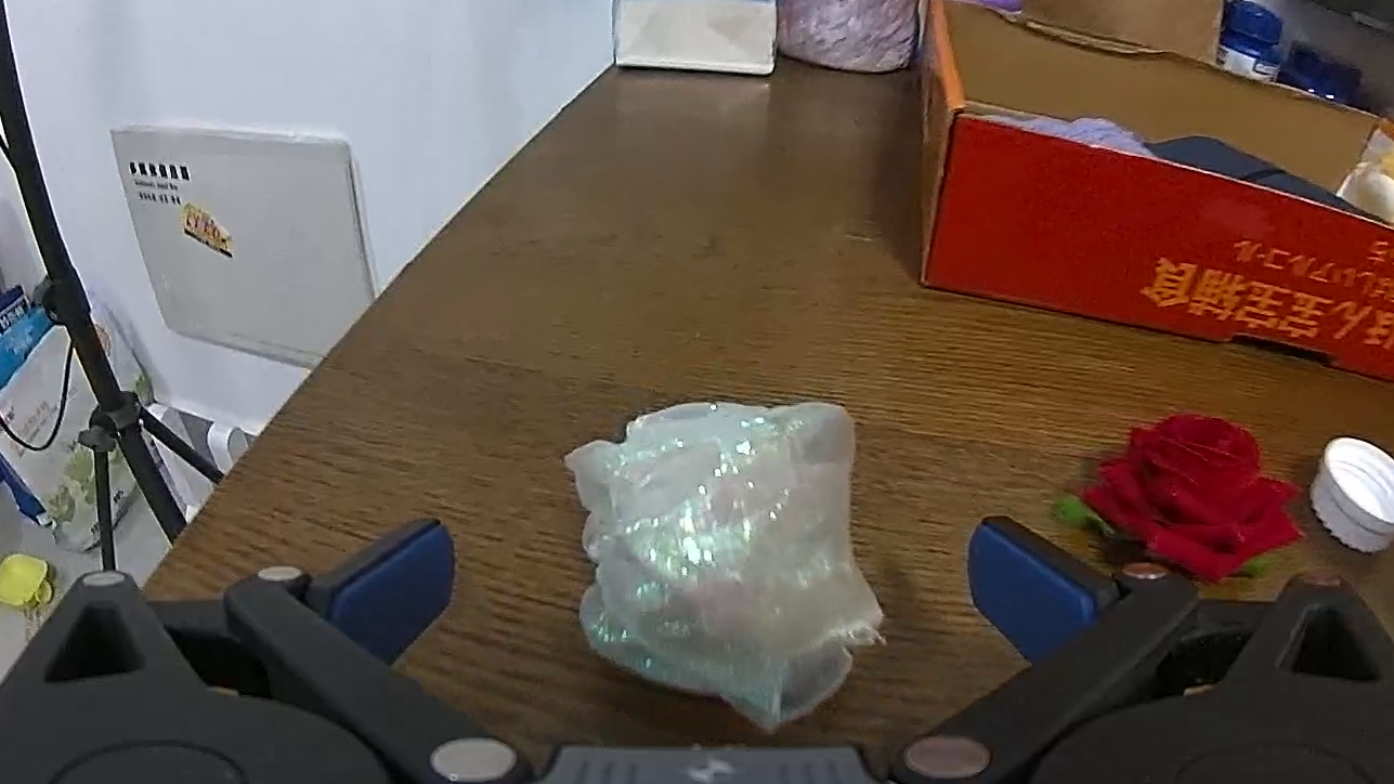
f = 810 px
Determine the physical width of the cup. Looks like 2.0 inches.
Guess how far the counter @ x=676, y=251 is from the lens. I'd estimate 12.4 inches.
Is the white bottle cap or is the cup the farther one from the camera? The white bottle cap is more distant.
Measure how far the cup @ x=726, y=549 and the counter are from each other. Straight line: 7.6 inches.
